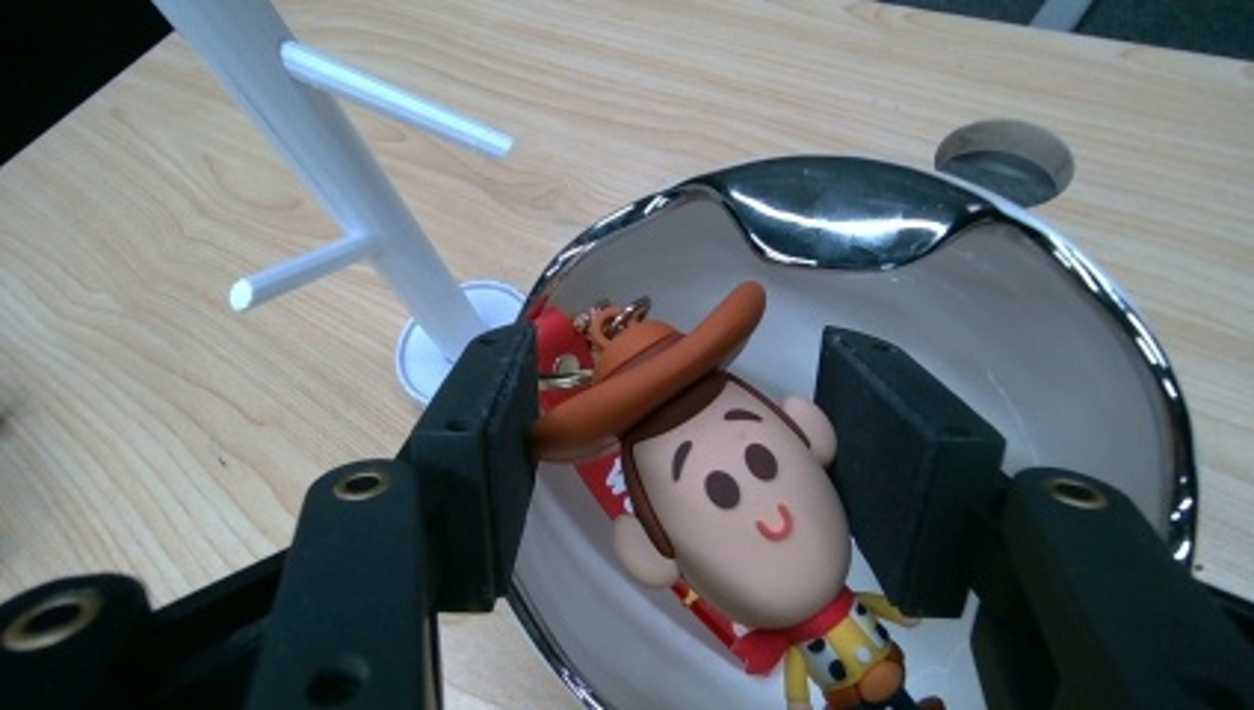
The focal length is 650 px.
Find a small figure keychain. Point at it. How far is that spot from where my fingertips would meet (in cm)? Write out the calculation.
Where the fingertips would meet: pixel (676, 392), depth ≈ 11.2 cm
Small figure keychain: pixel (734, 528), depth ≈ 8.4 cm
Ahead = object depth − fingertip depth = 8.4 − 11.2 = -2.8 cm
Right of the fingertips ≈ 0.6 cm
Down from the fingertips ≈ 1.6 cm
Straight-line distance = √(ahead² + right² + down²) = √((-2.8)² + 0.6² + 1.6²) = 3.3 cm
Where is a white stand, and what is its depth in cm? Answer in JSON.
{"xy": [276, 75], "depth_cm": 14.3}
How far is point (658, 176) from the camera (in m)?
0.292
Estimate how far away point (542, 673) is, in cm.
19.6
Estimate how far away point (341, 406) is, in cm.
26.3
